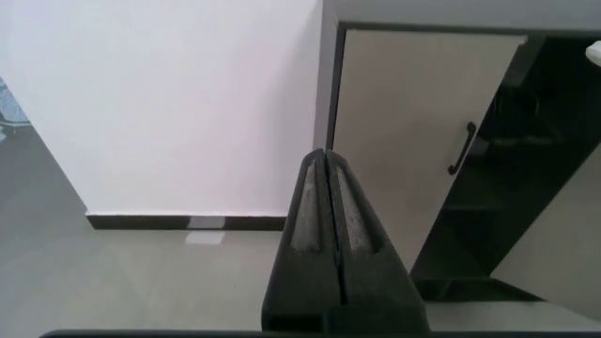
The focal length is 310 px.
The spot at (112, 207): less than 400 mm from camera? Return a boolean. Answer: false
The spot at (207, 241): less than 400 mm from camera? Return a boolean. Answer: false
The spot at (448, 302): less than 1000 mm from camera? Return a boolean. Answer: true
